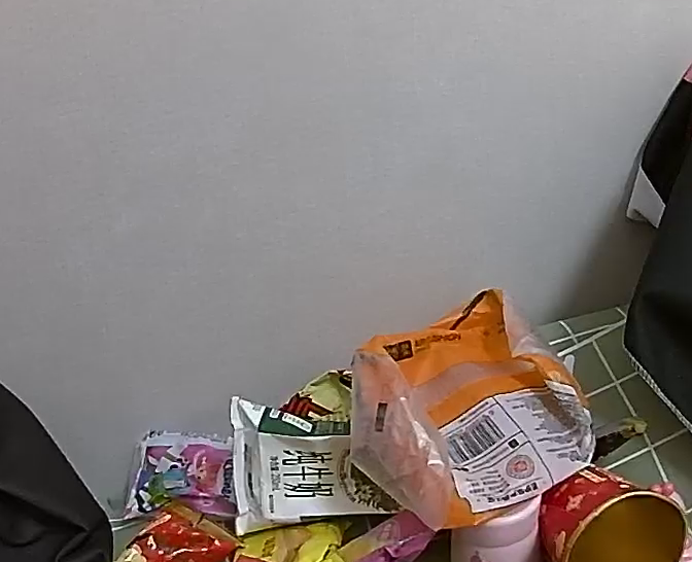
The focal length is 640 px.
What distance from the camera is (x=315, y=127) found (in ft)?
1.196

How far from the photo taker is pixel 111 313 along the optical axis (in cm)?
36.6

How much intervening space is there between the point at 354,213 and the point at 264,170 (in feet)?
0.207

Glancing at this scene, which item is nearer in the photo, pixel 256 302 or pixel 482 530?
pixel 482 530

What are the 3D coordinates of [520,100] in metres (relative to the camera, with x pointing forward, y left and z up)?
(0.392, -0.108, 0.121)

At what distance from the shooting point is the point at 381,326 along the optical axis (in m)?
0.421

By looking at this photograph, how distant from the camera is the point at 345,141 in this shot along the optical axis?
37.3 cm

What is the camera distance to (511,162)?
0.406 meters

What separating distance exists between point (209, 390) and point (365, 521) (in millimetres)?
130

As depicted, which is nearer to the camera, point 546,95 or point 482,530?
point 482,530

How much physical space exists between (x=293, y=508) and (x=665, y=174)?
338 millimetres

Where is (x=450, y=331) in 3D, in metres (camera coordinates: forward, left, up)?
(0.397, -0.066, -0.032)

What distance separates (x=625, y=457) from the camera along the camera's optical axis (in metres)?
0.361

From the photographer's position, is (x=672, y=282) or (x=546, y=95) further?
(x=546, y=95)

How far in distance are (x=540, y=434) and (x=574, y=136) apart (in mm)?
214

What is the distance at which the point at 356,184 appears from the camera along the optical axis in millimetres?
384

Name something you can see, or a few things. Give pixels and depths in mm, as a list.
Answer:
- pink bottle (491, 555): 300 mm
- orange bag (461, 410): 331 mm
- white milk carton (290, 471): 394 mm

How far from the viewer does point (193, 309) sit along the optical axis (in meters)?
0.380
